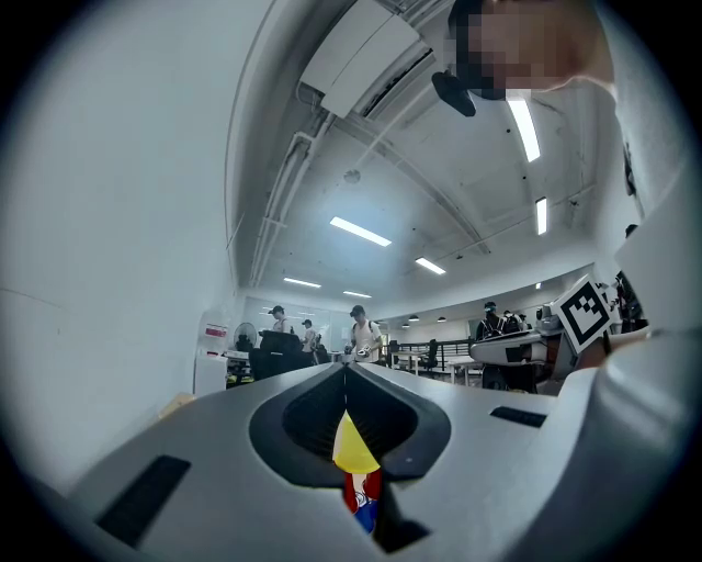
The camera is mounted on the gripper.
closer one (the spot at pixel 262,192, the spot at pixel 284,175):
the spot at pixel 284,175
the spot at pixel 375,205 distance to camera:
10.2 feet
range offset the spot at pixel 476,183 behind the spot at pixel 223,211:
3.2 feet
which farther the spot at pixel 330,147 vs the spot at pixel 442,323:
the spot at pixel 442,323
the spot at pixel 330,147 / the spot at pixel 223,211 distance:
5.8 feet
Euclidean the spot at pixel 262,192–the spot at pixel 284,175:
4.3 feet
